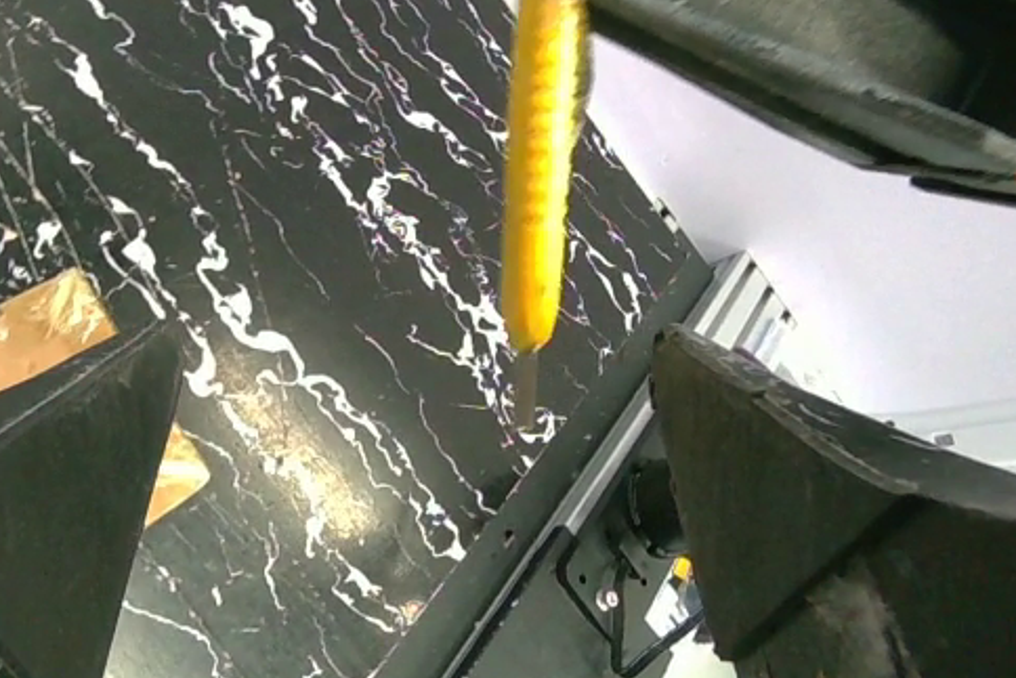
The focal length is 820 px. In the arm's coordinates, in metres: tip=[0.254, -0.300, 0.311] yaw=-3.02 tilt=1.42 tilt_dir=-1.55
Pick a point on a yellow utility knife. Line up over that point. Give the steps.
Yellow utility knife: at (551, 51)
Spot straight below the gripper: (42, 552)
Error right in the image: about 0.003 m
Error up in the image: about 0.042 m
Image right, in the arm's axes = (cos(yaw), sin(yaw)) = (cos(-3.02), sin(-3.02)) = (-0.993, -0.121)
Image up, in the arm's axes = (-sin(yaw), cos(yaw)) = (0.121, -0.993)
Move = error right * image right + error up * image up = 0.003 * (-0.993, -0.121) + 0.042 * (0.121, -0.993) = (0.002, -0.042) m
Target = tip + move = (0.254, -0.300) + (0.002, -0.042) = (0.256, -0.342) m
Distance to move = sqrt(0.002^2 + (-0.042)^2) = 0.042 m
Lined up before the move (within 0.02 m)? 0.042 >= 0.02, so no
